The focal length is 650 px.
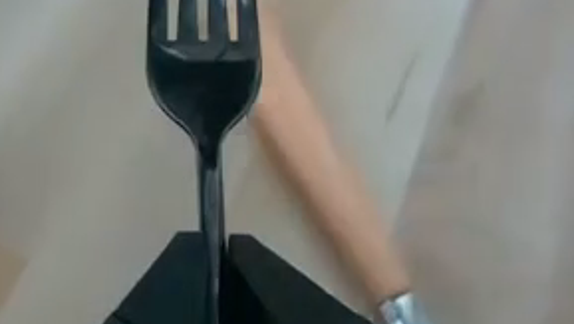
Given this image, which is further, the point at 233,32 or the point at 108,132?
the point at 108,132

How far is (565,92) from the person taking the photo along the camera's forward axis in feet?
0.796

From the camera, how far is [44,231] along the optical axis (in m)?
0.179

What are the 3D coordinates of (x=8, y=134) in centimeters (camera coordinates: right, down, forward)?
(-8.9, -0.9, 19.4)

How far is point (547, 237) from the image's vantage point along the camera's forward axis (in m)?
0.209

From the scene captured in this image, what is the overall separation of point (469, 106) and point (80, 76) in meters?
0.132

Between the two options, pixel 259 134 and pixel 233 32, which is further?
pixel 259 134

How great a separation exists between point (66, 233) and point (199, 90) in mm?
86

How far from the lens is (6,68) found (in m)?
0.207

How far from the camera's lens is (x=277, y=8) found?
9.54 inches

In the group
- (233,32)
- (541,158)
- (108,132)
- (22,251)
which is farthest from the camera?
(541,158)

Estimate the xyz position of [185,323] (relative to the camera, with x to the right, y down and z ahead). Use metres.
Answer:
(-0.011, 0.018, 0.072)

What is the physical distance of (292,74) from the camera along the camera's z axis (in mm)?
227

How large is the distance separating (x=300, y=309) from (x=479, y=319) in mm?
126

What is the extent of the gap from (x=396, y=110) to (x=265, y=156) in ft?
0.161

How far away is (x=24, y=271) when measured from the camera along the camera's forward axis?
17.2cm

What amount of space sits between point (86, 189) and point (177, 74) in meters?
0.085

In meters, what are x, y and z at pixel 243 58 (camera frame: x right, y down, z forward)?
(-0.008, -0.019, 0.119)

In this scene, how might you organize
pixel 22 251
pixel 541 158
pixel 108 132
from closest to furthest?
pixel 22 251 → pixel 108 132 → pixel 541 158

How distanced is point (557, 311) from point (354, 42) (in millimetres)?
107

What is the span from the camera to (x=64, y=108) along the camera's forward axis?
0.665ft

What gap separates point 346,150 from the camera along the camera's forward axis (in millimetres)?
214
